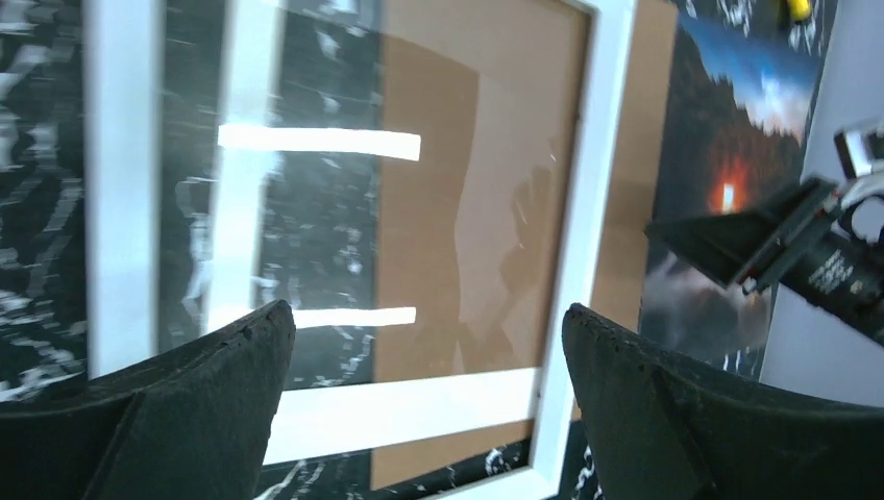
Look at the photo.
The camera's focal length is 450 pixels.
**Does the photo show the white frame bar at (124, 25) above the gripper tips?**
yes

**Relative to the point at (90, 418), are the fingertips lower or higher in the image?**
higher

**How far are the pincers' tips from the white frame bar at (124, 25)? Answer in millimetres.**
204

